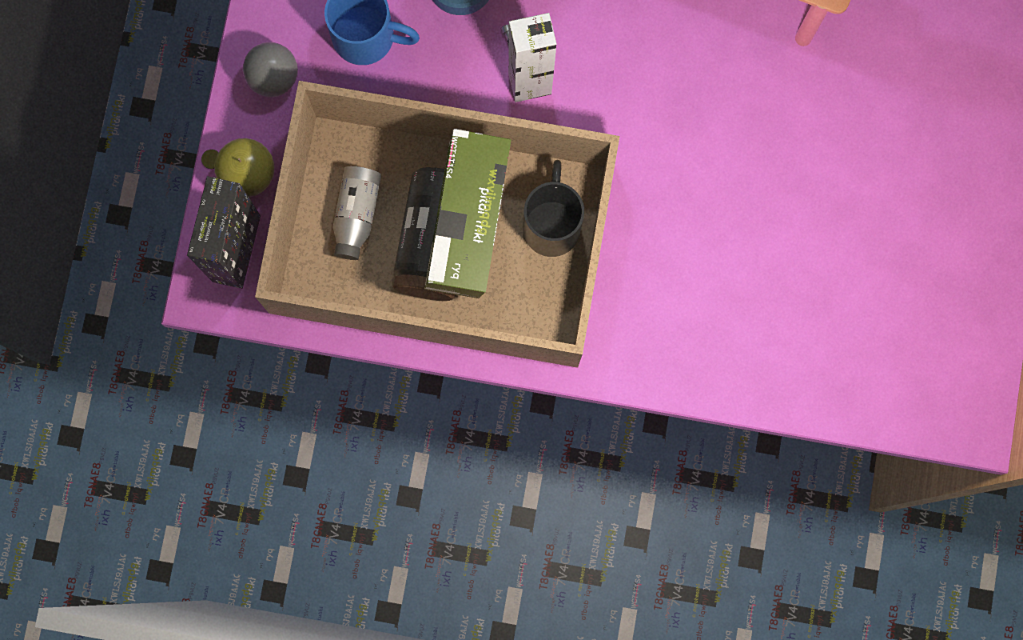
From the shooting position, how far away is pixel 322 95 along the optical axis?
200.1cm

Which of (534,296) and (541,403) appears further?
(541,403)

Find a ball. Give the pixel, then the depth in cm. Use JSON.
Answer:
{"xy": [270, 69], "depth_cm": 204.9}

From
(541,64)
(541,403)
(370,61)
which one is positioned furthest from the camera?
(541,403)

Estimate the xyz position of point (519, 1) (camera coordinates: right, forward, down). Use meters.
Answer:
(0.010, 2.131, -0.398)

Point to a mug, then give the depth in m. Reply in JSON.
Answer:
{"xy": [553, 217], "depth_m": 2.082}

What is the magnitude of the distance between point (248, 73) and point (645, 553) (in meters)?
1.141

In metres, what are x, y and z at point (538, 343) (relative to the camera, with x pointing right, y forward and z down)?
(0.031, 1.944, 0.027)

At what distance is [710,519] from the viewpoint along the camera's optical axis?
2.809 metres

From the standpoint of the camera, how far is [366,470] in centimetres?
281.9

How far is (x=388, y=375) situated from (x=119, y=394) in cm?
44.8

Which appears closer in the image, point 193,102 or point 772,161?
point 772,161

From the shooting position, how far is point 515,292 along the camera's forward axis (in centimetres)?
207.1

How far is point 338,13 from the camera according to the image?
2106 millimetres

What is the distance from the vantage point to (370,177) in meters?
2.050

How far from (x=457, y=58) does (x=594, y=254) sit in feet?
1.108

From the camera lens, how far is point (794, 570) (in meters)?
2.797

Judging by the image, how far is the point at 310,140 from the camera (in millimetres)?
2092

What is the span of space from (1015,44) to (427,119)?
74.2cm
